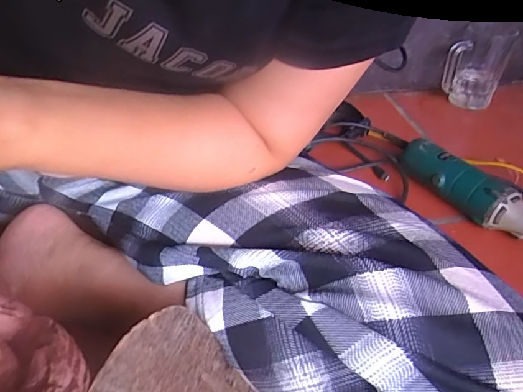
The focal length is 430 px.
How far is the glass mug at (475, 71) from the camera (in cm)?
70.4
